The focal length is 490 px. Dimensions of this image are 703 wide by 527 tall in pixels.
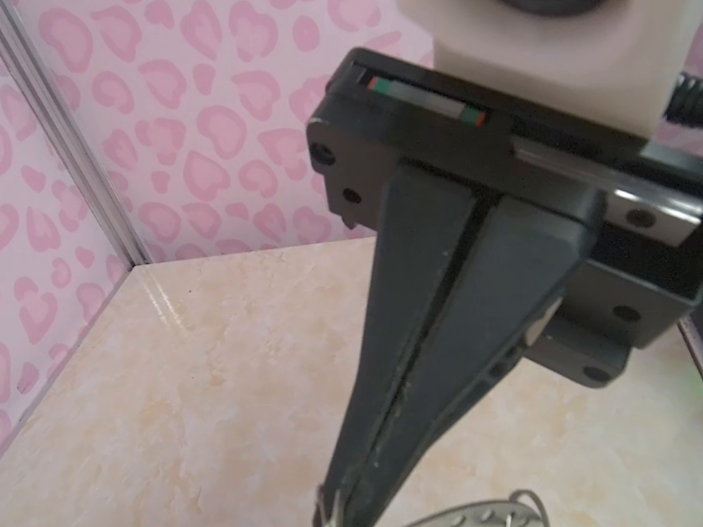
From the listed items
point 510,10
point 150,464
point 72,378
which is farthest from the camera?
point 72,378

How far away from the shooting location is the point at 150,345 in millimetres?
622

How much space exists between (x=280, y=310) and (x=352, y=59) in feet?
1.636

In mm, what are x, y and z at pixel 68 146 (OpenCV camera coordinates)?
(-411, -156, 710)

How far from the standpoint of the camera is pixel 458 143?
0.385 feet

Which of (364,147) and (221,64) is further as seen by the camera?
(221,64)

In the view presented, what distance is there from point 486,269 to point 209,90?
64.8cm

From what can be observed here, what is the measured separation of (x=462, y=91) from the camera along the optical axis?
12.4 cm

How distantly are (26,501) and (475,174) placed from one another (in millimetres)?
564

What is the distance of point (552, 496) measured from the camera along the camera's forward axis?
1.209ft

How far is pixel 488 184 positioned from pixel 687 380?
0.412m

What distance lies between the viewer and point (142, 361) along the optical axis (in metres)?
0.600

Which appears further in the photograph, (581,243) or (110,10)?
(110,10)

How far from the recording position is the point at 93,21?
0.641m

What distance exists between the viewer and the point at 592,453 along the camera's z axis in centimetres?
38.8

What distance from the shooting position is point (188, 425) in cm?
50.2

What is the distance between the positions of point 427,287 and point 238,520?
37.5cm

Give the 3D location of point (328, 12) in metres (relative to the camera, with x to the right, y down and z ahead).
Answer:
(-0.029, -0.274, 0.610)

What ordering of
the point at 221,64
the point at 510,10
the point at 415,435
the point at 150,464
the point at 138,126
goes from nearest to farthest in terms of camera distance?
1. the point at 510,10
2. the point at 415,435
3. the point at 150,464
4. the point at 221,64
5. the point at 138,126

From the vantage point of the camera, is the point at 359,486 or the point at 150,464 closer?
the point at 359,486

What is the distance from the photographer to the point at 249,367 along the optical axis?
54.8 cm

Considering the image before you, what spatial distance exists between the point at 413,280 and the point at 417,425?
2.9 cm

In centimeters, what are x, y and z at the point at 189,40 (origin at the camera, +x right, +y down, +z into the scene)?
(-20.7, -26.2, 64.3)
